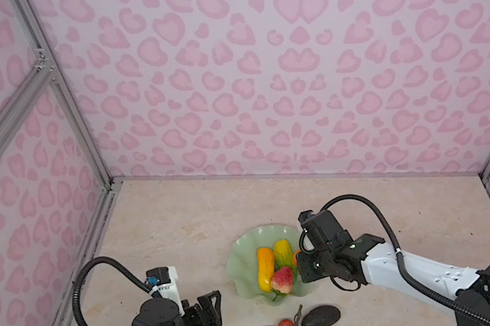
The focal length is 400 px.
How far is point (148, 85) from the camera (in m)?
1.030
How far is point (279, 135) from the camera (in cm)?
115.6
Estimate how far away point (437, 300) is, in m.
0.474
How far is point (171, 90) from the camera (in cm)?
104.2
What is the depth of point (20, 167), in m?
0.882
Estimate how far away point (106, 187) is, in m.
1.257
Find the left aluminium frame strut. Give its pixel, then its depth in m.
(39, 72), 0.909 m
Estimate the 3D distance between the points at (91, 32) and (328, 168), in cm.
73.3
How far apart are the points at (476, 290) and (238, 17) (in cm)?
75.5
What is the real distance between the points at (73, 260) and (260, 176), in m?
0.587
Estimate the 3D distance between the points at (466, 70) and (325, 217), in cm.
59.7
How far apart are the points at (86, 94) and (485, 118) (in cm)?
108.9
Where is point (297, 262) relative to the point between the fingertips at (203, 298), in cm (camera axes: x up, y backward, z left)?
6.4, -4.6, -19.0
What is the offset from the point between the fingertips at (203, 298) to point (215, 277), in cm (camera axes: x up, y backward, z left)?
0.5, -22.0, 0.9
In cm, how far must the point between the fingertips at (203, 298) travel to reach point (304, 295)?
25.3
